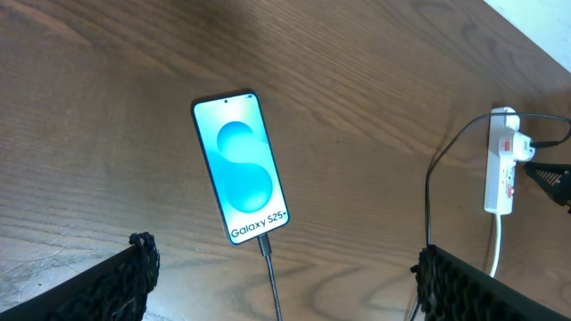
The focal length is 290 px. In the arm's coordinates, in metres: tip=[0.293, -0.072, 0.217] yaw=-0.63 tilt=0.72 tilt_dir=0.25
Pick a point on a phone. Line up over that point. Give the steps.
Phone: pixel (227, 112)
Spot straight below the gripper: (177, 208)
Offset right in the image ~ 0.044 m
Offset up in the image ~ 0.100 m
Image right, in the arm's axes = (cos(yaw), sin(yaw)) = (cos(-0.63), sin(-0.63)) = (0.808, -0.589)
Image up, in the arm's axes = (-sin(yaw), cos(yaw)) = (0.589, 0.808)
Move = offset right * image right + offset up * image up = 0.044 * (0.808, -0.589) + 0.100 * (0.589, 0.808) = (0.094, 0.055) m
Goal = tip + move = (0.293, -0.072) + (0.094, 0.055) = (0.387, -0.017) m
Length of the move = sqrt(0.094**2 + 0.055**2) = 0.109 m
Already lined up (within 0.02 m)? 0.109 >= 0.02, so no
